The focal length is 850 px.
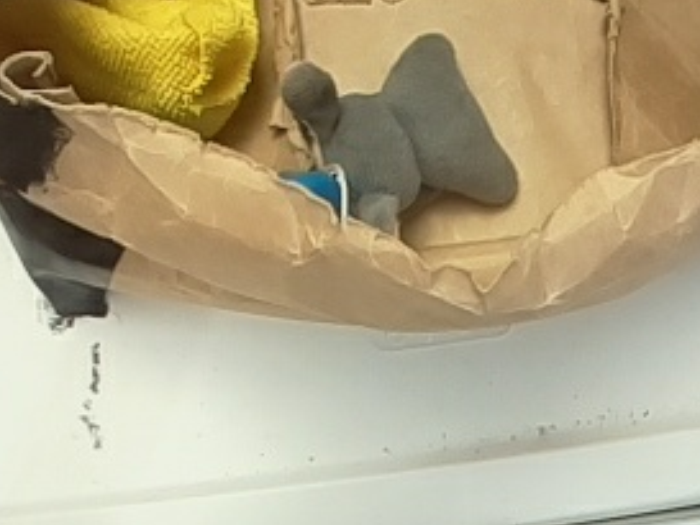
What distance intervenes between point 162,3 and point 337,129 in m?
0.07

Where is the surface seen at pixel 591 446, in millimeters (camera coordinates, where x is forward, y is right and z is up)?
(273, 79, -60)

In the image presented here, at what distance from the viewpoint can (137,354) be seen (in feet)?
0.93

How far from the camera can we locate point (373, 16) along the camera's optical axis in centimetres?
29.9

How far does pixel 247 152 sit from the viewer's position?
291 mm

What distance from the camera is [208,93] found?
10.26 inches

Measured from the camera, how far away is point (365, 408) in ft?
0.91

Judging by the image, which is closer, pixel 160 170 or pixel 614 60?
pixel 160 170

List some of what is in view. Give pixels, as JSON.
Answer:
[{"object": "crumpled brown paper basket", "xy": [432, 252]}]

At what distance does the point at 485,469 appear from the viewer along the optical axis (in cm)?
27.4

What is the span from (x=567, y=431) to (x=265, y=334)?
0.10 m

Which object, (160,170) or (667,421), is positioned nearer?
(160,170)

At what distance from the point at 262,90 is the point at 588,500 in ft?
0.58

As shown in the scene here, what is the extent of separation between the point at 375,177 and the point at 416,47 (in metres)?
0.06

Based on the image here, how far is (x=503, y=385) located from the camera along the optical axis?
27.8 cm

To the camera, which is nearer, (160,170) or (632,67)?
(160,170)

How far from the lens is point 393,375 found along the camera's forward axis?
0.919 ft

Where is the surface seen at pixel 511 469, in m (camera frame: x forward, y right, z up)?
(0.273, 0.053, -0.068)
